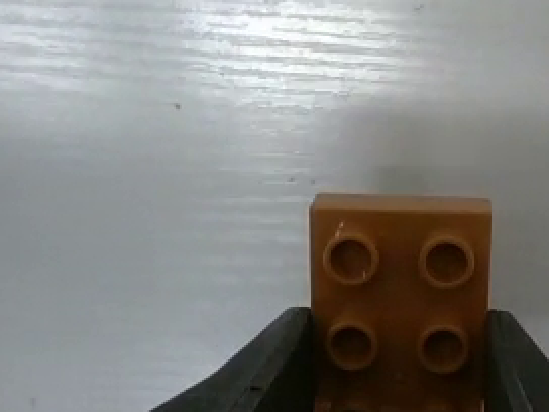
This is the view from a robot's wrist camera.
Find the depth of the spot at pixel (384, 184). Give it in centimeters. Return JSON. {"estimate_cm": 16.8}
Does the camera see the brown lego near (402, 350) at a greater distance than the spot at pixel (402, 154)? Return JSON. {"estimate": false}
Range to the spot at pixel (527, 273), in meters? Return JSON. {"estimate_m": 0.165}
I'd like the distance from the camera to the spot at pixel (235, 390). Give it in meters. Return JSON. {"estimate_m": 0.104}
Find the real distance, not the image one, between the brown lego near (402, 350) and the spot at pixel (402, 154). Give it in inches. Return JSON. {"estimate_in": 1.8}
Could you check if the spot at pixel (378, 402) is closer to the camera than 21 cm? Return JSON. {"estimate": true}
